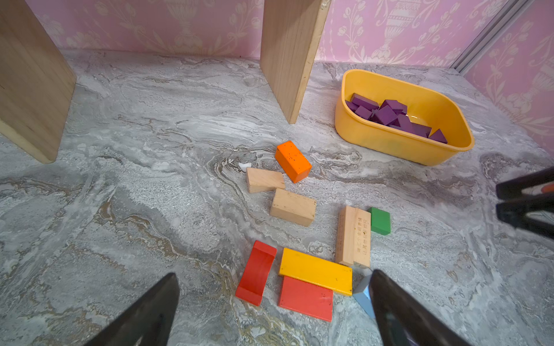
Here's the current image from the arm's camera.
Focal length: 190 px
Side of the purple brick @ x=399, y=107 with respect to the end effector: left or right?
Answer: Right.
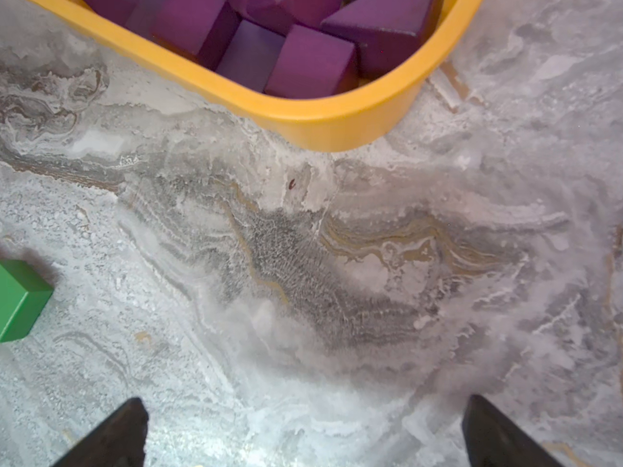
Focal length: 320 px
Side of the green cube with respect to the end effector: left or right?
Answer: Left.
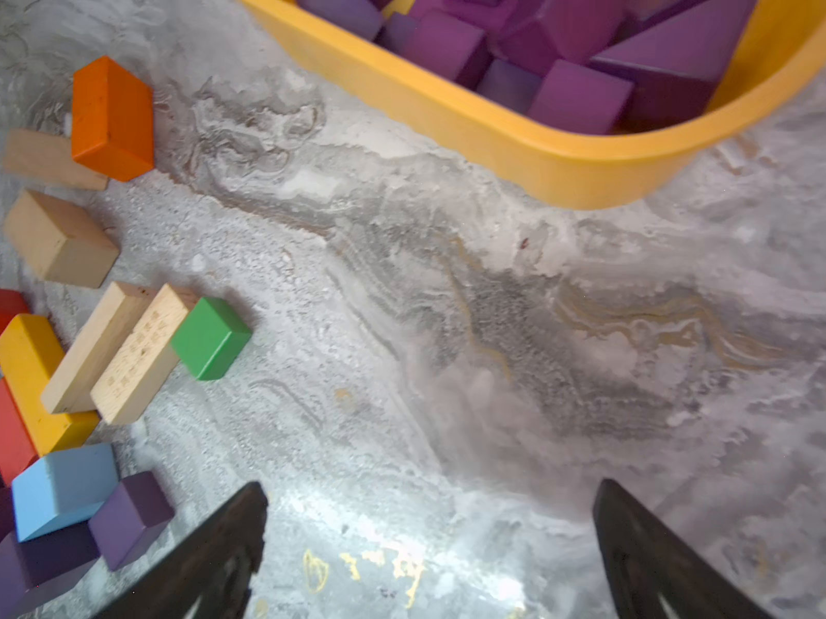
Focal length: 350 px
Side of the yellow bar @ x=29, y=353 with respect to the end effector: left or right?
Answer: Left.
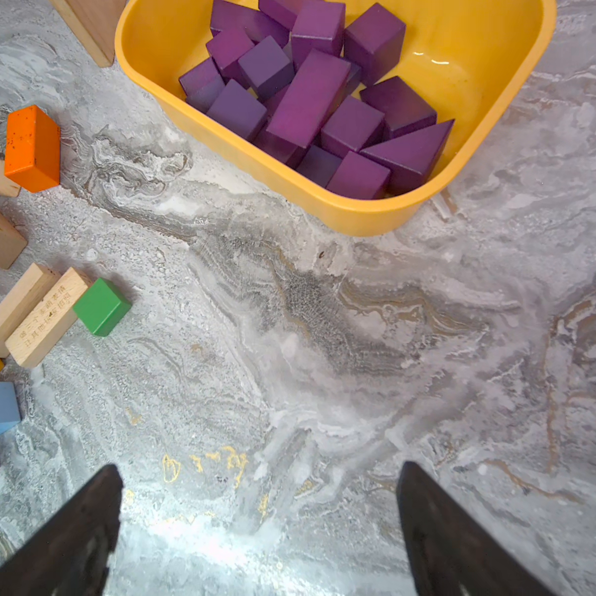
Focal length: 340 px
Side of the orange block @ x=33, y=143 with respect to the end effector: left or right?
Answer: Left.
